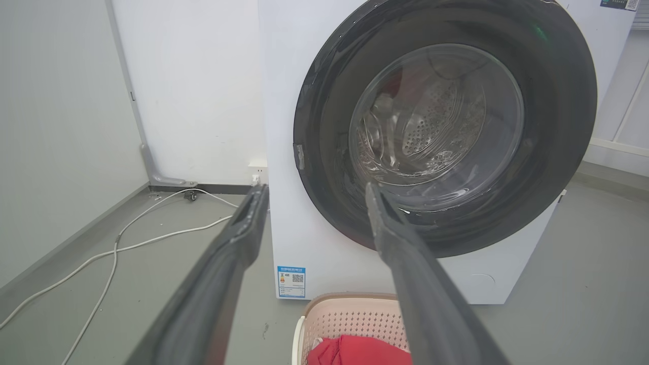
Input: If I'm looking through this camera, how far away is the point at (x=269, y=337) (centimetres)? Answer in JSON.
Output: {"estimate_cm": 60.6}
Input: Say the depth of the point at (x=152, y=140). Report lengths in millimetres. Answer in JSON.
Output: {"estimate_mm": 1145}
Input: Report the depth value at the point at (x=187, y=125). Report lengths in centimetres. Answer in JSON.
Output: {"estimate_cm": 111.3}
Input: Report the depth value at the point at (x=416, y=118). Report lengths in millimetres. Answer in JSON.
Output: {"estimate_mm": 484}
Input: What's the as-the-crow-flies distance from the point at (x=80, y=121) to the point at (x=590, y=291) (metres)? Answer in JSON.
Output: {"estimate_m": 1.768}
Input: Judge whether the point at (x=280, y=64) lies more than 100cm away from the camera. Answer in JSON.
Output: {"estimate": false}
